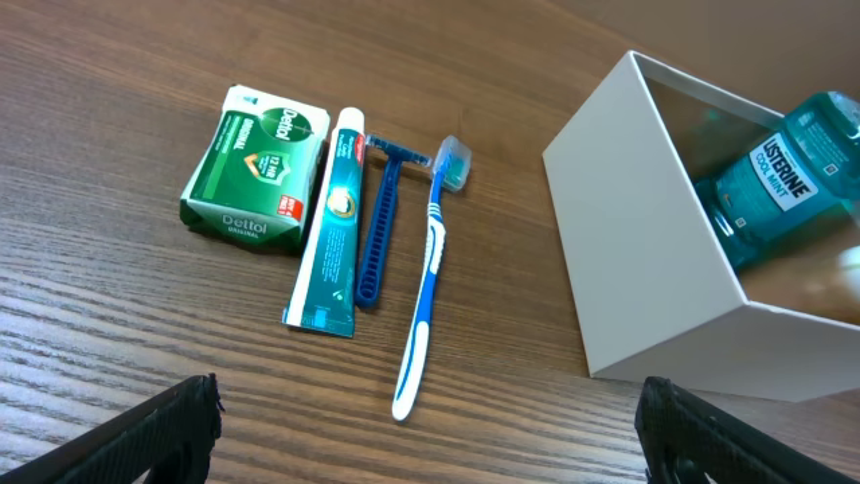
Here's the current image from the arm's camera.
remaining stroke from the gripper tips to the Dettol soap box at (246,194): 4.9 inches
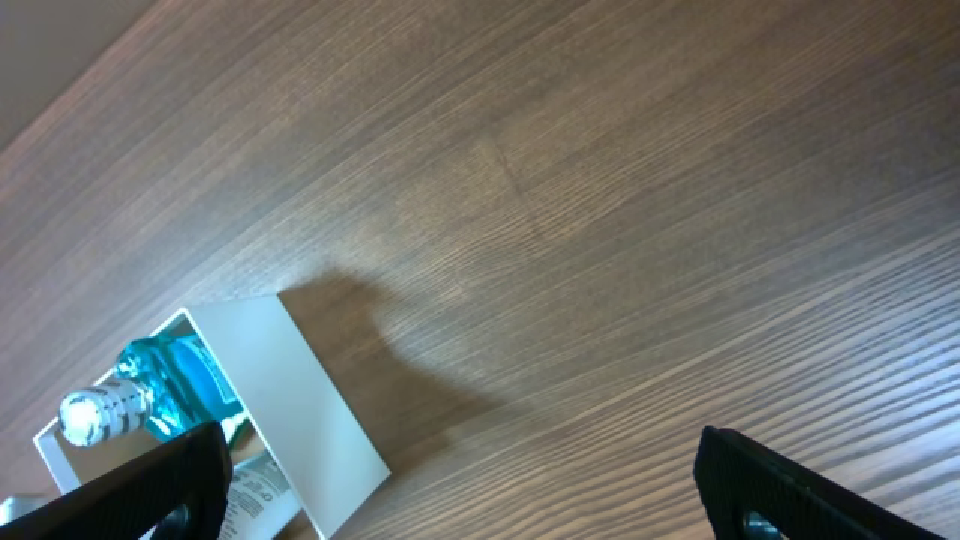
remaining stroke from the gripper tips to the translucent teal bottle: 6.7 inches
